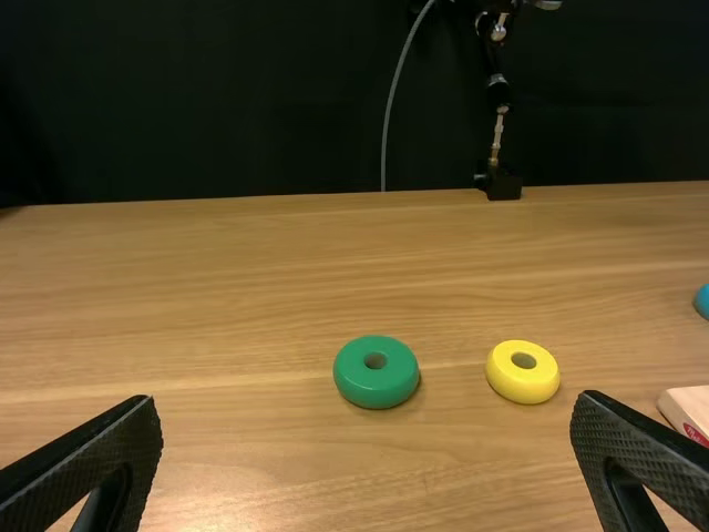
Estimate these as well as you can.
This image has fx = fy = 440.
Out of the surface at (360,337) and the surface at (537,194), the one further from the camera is the surface at (537,194).
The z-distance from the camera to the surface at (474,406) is 28.4 centimeters.
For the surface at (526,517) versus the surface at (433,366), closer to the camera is the surface at (526,517).
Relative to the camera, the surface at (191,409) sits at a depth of 28.0 centimeters.
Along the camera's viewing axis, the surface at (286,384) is 30.0 centimeters out.
